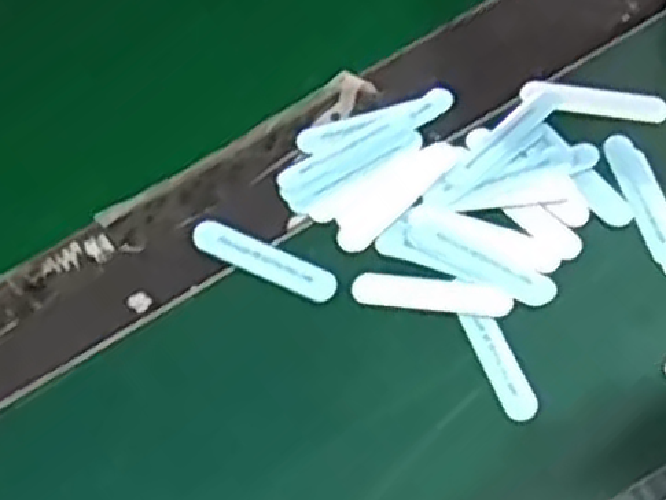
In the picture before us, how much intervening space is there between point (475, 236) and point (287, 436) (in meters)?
0.089

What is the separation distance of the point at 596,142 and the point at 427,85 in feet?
0.205

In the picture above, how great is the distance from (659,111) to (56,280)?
214 mm

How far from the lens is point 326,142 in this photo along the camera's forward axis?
354 millimetres

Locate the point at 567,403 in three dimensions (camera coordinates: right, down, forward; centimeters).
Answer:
(7.2, 4.7, 30.6)

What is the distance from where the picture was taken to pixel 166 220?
34.7cm

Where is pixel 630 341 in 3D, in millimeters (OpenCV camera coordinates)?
(94, 29, 314)

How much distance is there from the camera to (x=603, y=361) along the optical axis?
31.1 centimetres

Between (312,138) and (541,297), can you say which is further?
(312,138)

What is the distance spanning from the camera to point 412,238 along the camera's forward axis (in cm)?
33.4

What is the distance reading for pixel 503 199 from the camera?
338 mm

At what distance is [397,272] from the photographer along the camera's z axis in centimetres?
32.9

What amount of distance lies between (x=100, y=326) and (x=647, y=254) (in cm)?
17.9

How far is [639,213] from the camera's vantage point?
33.3 cm

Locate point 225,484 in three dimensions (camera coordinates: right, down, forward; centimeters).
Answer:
(-3.2, 6.9, 30.2)

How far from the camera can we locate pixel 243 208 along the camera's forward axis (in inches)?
13.57

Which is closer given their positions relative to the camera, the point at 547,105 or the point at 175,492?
the point at 175,492

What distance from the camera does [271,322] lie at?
1.066ft

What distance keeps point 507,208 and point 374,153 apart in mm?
50

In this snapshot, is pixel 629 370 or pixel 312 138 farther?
pixel 312 138

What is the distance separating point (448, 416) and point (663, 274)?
3.35 inches
